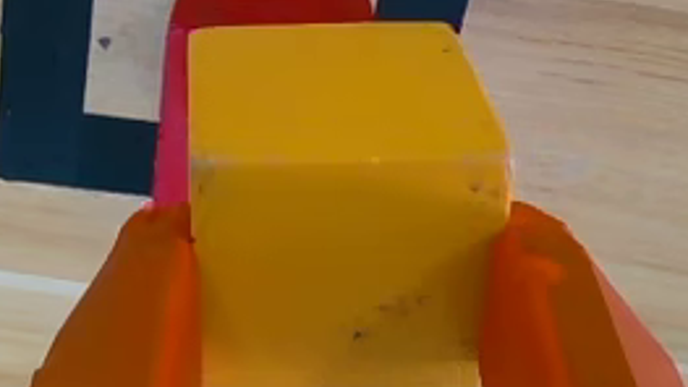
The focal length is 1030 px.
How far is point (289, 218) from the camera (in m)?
0.131
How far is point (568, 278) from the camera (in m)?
0.120
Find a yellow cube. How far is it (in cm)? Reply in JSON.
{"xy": [351, 152], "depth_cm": 12.8}
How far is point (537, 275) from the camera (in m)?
0.121
